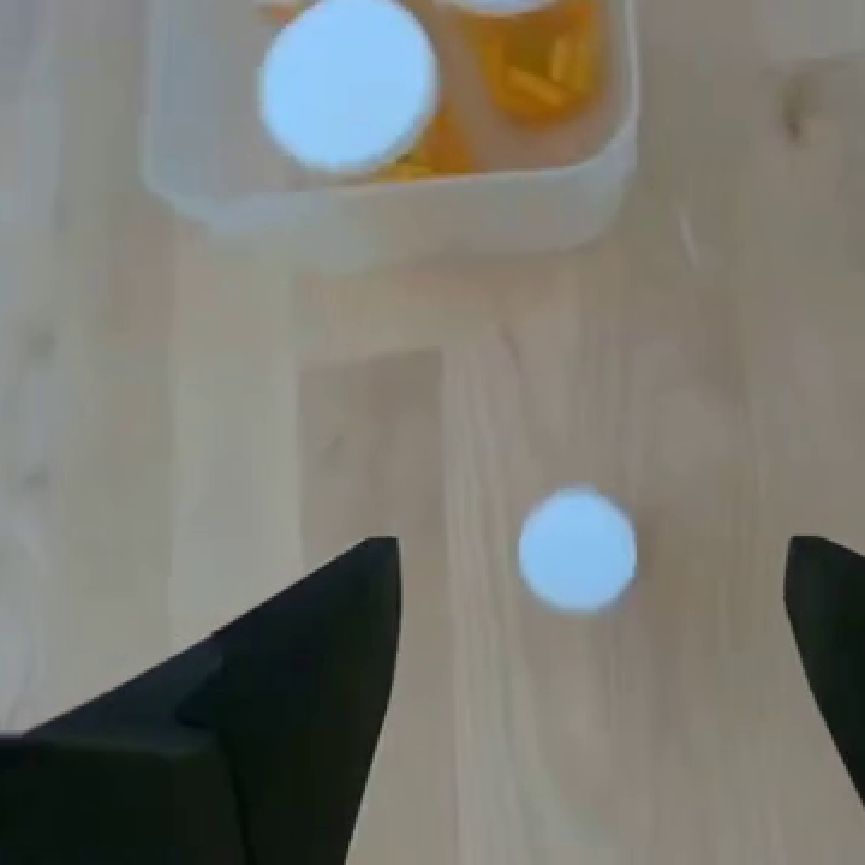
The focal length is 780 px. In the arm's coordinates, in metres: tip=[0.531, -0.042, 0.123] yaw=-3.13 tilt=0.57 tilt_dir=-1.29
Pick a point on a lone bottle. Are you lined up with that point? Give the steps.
Lone bottle: at (580, 551)
Where the gripper would land: (621, 583)
Offset right in the picture ≈ -0.008 m
Offset up in the picture ≈ 0.006 m
Picture right, in the arm's axes = (cos(yaw), sin(yaw)) = (cos(-3.13), sin(-3.13)) = (-1.000, -0.012)
Picture up, in the arm's axes = (-sin(yaw), cos(yaw)) = (0.012, -1.000)
Move = offset right × picture right + offset up × picture up = -0.008 × (-1.000, -0.012) + 0.006 × (0.012, -1.000) = (0.008, -0.006) m
Target = tip + move = (0.531, -0.042) + (0.008, -0.006) = (0.539, -0.048) m
Length of the move = √(0.008² + (-0.006)²) = 0.010 m
Lined up (within 0.02 m)? 0.010 < 0.02, so yes
